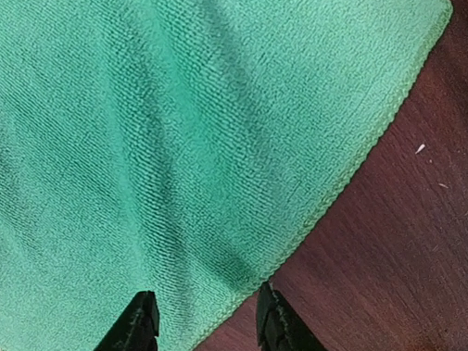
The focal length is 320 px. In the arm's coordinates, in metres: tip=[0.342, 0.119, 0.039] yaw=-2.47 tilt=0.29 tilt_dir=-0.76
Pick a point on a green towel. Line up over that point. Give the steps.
Green towel: at (145, 98)
Going straight down, the gripper lands at: (210, 264)
Error right in the picture ≈ -0.022 m
Error up in the picture ≈ 0.066 m
Picture right, in the arm's axes = (cos(yaw), sin(yaw)) = (cos(-2.47), sin(-2.47)) = (-0.783, -0.622)
Picture up, in the arm's axes = (-sin(yaw), cos(yaw)) = (0.622, -0.783)
Move = error right × picture right + error up × picture up = -0.022 × (-0.783, -0.622) + 0.066 × (0.622, -0.783) = (0.058, -0.038) m
Goal = tip + move = (0.342, 0.119) + (0.058, -0.038) = (0.400, 0.081) m
Length of the move = √(0.058² + (-0.038)²) = 0.069 m
Lined up before moving (within 0.02 m)? 0.069 ≥ 0.02, so no
